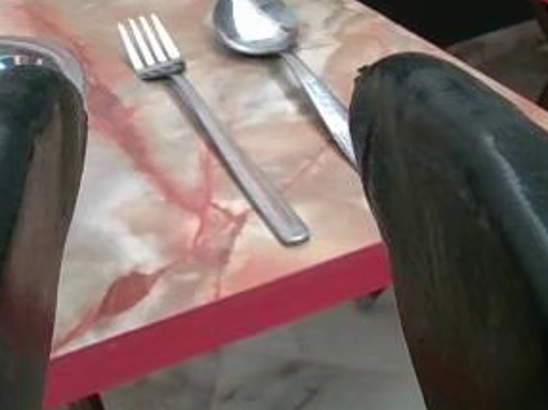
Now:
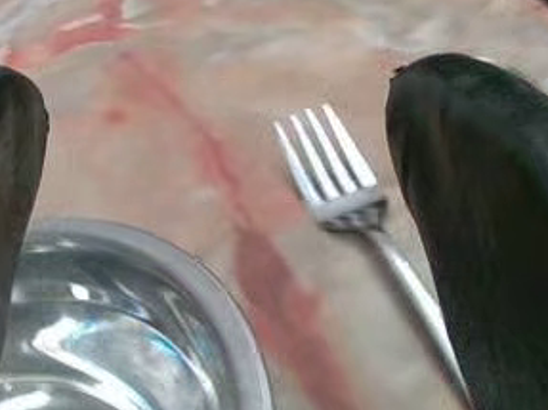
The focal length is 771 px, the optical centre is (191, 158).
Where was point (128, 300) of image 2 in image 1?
hidden
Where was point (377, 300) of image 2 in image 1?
[166, 103]
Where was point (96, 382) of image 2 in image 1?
out of view
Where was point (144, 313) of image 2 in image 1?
hidden
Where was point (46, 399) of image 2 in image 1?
out of view
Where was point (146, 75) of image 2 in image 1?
[36, 16]
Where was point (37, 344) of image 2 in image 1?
out of view
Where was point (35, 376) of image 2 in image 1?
out of view
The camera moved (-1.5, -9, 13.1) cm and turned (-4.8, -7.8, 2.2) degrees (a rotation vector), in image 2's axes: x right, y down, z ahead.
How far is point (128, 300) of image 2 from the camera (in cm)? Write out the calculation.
Match in image 1: hidden, so can't triangulate
Estimated depth ~ 18.8 cm
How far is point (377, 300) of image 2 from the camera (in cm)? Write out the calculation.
Match in image 1: (166, 103)
Lens distortion: small
Corrected for the turn = (166, 103) rotated by (4.8, 7.8, -2.2) degrees = (268, 36)
Parallax in y = 36 - 300 = -264 px
Pixels from centre = 36 - 158 = -122 px
Depth = (focal length * move down - pixels from centre * move ahead) / parallax = (771 * (-9) - (-122) * 13.1) / (-264) = (-6939 - (-1598.2)) / (-264) = -5340.8 / (-264) = 20.2 cm
